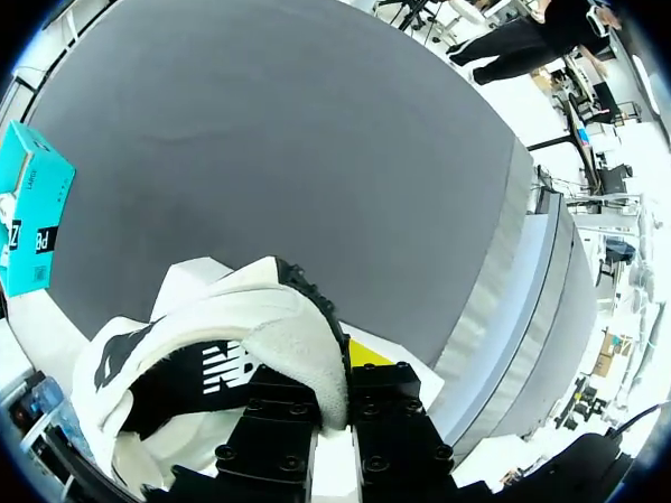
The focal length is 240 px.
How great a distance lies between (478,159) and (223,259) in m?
0.566

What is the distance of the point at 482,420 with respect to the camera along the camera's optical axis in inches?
21.25

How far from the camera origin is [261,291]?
0.339 feet

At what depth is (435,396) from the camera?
0.275m

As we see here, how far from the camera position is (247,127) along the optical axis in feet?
1.082

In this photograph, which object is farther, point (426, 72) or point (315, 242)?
point (426, 72)

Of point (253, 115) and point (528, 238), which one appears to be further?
point (528, 238)

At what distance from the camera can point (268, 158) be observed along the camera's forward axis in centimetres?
34.2

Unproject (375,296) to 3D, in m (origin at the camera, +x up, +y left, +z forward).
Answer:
(-0.077, -0.069, 0.397)

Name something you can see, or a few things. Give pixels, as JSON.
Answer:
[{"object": "paler edge band", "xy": [487, 300]}]

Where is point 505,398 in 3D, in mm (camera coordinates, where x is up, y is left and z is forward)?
(-529, -613, 561)

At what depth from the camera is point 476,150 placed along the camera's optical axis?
446 millimetres

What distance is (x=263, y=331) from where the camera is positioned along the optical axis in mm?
82

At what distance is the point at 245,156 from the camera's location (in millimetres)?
333

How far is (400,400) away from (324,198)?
0.329m

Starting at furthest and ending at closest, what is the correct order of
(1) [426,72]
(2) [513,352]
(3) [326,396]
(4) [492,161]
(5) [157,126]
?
1. (2) [513,352]
2. (4) [492,161]
3. (1) [426,72]
4. (5) [157,126]
5. (3) [326,396]

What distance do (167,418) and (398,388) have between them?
0.388 ft

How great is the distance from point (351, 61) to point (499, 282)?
0.607m
